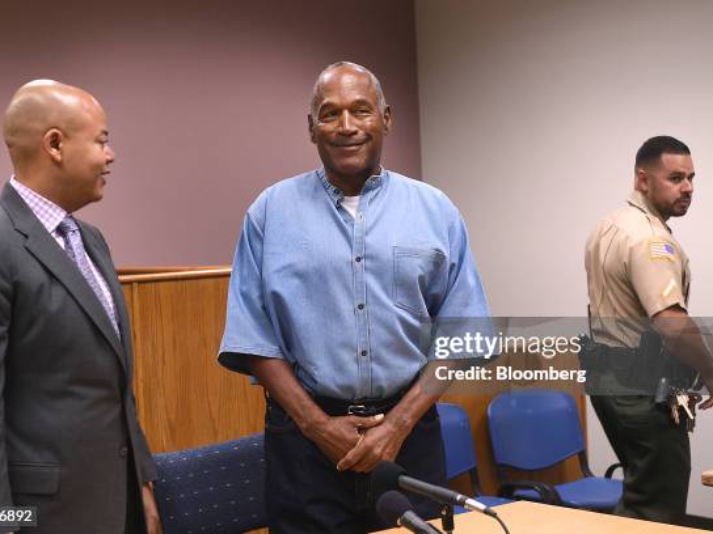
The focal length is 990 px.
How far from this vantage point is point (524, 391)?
5059 millimetres

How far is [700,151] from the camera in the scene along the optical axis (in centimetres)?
583

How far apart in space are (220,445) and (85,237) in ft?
2.45

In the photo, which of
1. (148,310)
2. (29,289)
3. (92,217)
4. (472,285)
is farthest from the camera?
(92,217)

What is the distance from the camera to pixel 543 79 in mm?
6758

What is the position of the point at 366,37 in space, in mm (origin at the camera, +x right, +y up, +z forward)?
(75, 1755, 7524)

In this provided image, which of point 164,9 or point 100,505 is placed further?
point 164,9

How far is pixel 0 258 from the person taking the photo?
2095mm

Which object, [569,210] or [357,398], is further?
[569,210]

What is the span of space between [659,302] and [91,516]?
2.48m

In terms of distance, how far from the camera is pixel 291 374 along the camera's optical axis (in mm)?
2420

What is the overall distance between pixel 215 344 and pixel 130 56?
2.86 m

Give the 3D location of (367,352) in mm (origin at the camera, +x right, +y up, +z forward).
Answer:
(27, -210, 2407)

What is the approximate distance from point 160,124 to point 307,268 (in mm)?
4217

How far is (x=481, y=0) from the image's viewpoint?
720 centimetres

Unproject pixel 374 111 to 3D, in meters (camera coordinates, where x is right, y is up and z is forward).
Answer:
(0.05, 0.40, 2.51)

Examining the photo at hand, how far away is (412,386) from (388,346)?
119mm

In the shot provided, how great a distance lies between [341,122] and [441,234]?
389mm

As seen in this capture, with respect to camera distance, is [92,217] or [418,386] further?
[92,217]

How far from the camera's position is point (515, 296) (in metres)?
7.03

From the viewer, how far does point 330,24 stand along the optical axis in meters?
7.32

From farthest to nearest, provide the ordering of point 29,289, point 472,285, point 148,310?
point 148,310 > point 472,285 > point 29,289

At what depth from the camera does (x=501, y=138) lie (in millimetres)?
7092
